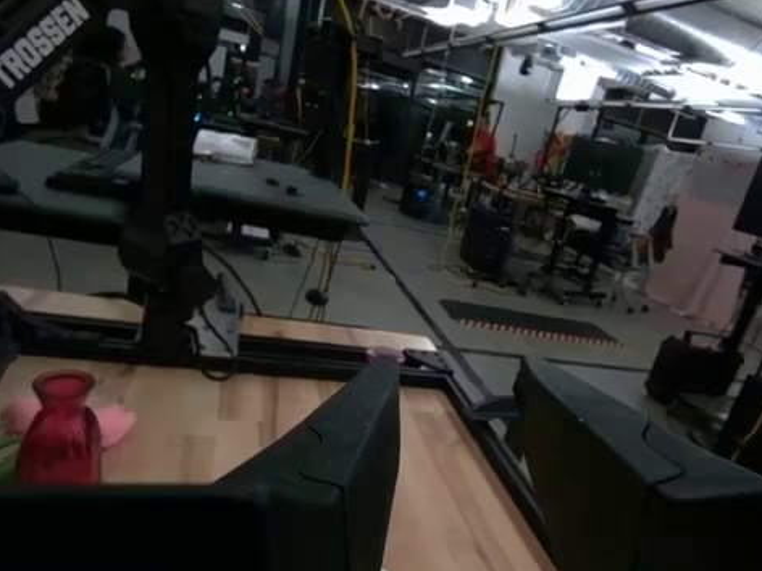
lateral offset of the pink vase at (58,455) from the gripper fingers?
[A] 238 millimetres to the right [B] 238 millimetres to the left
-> [B]
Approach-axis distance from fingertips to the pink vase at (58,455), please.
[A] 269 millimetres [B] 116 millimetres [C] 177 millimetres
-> [C]
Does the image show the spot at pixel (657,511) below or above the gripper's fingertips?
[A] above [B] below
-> [B]
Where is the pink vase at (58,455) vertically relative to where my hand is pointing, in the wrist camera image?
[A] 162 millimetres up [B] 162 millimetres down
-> [B]
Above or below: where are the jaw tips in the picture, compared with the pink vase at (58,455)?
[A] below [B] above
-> [B]
